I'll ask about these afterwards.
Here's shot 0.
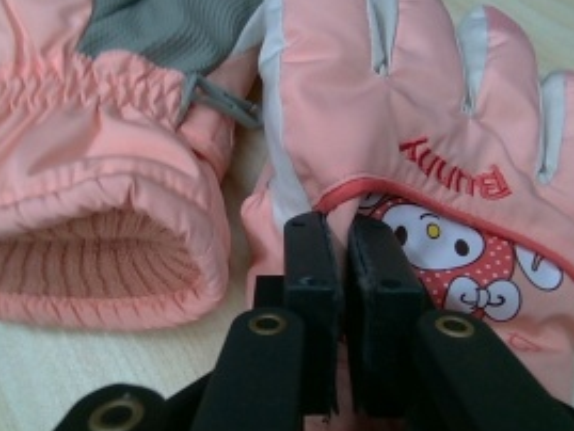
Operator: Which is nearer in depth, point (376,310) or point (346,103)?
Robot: That would be point (376,310).
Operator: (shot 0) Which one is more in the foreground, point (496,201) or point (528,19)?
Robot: Point (496,201) is closest.
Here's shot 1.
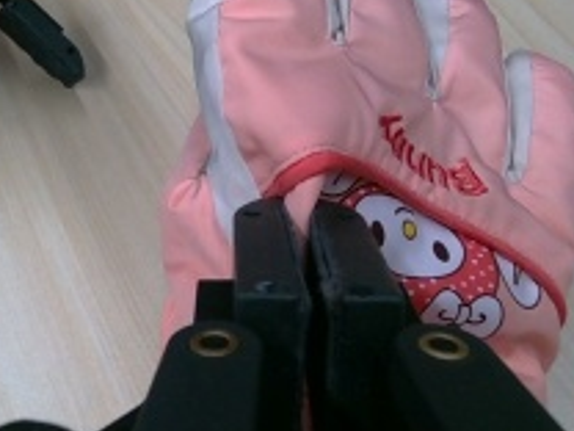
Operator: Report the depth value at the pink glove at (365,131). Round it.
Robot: Close to 11cm.
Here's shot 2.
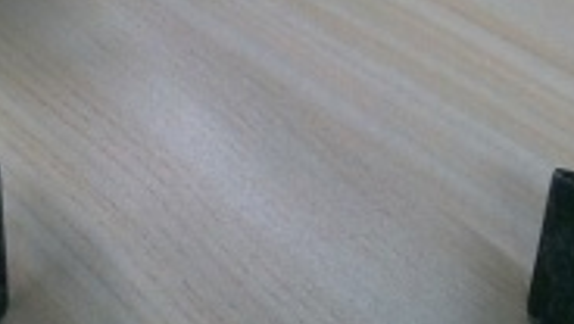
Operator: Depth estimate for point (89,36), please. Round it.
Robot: It's roughly 12cm from the lens.
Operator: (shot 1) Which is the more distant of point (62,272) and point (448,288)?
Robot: Point (62,272), it's more distant.
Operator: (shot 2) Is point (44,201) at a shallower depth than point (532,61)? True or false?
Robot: True.
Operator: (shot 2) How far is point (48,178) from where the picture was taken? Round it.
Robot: I'd estimate 11cm.
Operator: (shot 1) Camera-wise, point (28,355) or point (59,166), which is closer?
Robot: Point (28,355) is in front.
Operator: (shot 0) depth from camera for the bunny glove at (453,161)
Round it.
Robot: I'd say 11cm.
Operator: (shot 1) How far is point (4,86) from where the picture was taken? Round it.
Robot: Looks like 25cm.
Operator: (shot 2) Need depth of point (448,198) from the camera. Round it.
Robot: Point (448,198) sits about 12cm away.
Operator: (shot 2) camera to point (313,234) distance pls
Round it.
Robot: It's about 11cm away.
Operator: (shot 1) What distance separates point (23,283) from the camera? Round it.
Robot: Close to 22cm.
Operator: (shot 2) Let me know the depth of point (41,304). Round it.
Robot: Approximately 10cm.
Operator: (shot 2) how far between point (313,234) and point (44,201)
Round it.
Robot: Around 4cm, point to point.
